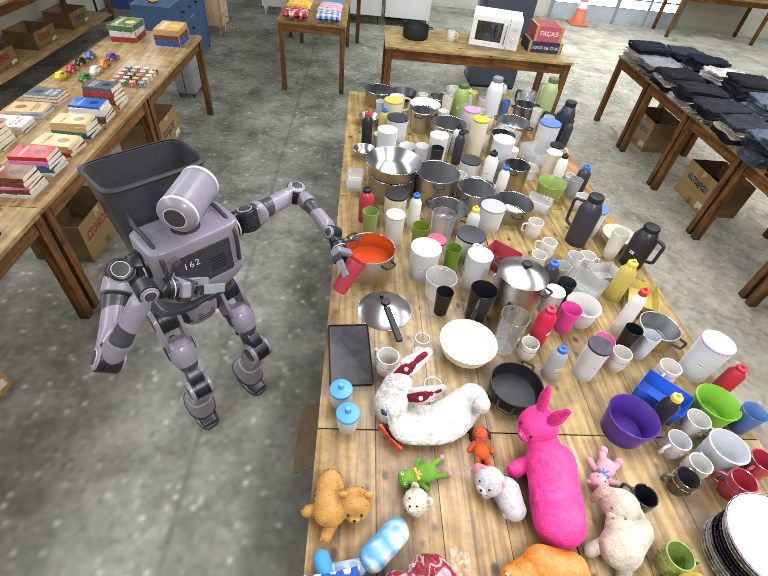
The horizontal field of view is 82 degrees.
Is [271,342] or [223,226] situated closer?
[223,226]

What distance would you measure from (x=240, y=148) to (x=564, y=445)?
404.7 cm

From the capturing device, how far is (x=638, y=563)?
1259 millimetres

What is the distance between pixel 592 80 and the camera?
6930 millimetres

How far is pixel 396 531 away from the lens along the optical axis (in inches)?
50.09

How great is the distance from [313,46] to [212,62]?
5.428 feet

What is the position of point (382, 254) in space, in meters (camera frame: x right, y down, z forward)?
(-0.007, -0.163, 2.168)

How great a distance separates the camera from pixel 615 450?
62.75 inches

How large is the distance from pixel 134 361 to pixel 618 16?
11.623m

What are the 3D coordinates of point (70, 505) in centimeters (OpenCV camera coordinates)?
(-142.2, 98.6, 201.4)

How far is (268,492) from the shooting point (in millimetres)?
2131

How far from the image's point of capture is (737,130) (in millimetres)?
3550

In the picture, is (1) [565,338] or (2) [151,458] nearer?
(1) [565,338]

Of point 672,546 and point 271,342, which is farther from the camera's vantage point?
point 271,342

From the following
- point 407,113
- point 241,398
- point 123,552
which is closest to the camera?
point 123,552

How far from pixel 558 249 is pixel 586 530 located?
149.4 centimetres

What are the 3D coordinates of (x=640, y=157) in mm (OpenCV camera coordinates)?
(2956, -1504, 5119)

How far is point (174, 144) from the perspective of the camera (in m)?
1.740

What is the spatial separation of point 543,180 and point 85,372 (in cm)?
294.4

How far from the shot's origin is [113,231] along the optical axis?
3356 mm

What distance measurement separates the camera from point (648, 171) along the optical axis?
192.35 inches

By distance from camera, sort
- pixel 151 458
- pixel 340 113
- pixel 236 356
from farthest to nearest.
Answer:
1. pixel 340 113
2. pixel 236 356
3. pixel 151 458

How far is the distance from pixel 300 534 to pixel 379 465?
2.737 feet
